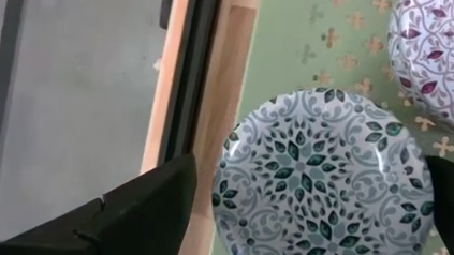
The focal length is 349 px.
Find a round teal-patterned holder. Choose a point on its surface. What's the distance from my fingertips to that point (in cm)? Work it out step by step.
Where the fingertips would meet: at (311, 170), depth ~ 11.0 cm
Round teal-patterned holder: at (324, 194), depth ~ 8.6 cm
Ahead = object depth - fingertip depth = 8.6 - 11.0 = -2.4 cm
Right of the fingertips ~ 0.1 cm
Down from the fingertips ~ 0.2 cm
Straight-line distance = sqrt(ahead**2 + right**2 + down**2) = sqrt((-2.4)**2 + 0.1**2 + 0.2**2) = 2.4 cm
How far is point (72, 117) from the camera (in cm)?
123.0
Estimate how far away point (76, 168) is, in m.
1.230
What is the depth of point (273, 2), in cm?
13.7
